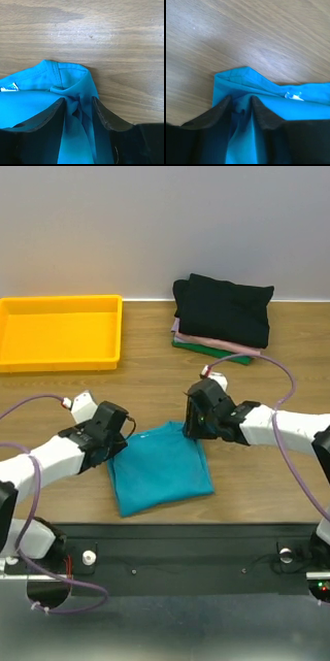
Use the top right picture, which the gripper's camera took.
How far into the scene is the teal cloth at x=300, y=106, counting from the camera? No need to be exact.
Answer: ~7 inches
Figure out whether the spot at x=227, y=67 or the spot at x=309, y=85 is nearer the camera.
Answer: the spot at x=227, y=67
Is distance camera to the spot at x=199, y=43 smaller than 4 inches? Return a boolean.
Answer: false
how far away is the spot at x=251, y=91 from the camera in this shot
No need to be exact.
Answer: ~6 inches
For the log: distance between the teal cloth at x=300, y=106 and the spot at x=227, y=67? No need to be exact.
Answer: ~4 inches
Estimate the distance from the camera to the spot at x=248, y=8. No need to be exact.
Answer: ~6 inches
